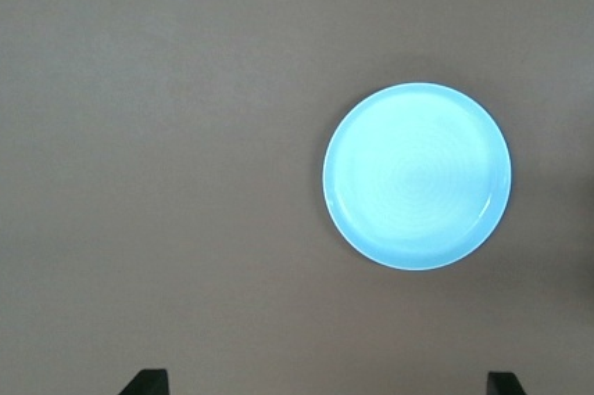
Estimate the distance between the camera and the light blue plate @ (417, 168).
approx. 54.2 cm

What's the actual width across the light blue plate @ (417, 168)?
approx. 18.4 cm

